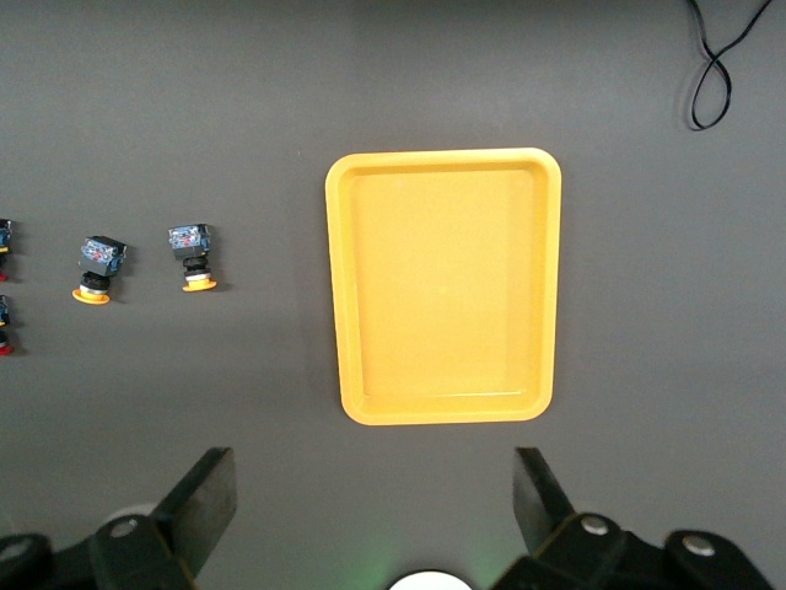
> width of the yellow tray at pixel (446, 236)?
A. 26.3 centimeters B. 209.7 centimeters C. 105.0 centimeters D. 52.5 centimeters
A.
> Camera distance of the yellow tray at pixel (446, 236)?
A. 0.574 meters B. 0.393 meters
A.
